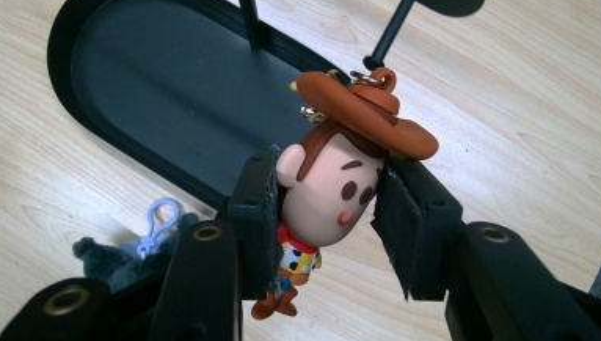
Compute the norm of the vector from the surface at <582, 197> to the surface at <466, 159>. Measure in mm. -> 113 millimetres
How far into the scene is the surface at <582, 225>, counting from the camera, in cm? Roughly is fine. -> 31 centimetres
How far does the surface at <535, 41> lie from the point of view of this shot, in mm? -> 319 millimetres
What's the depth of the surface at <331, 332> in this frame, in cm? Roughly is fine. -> 30 centimetres
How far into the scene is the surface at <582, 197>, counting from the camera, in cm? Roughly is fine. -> 31 centimetres
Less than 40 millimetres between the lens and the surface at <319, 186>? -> nope
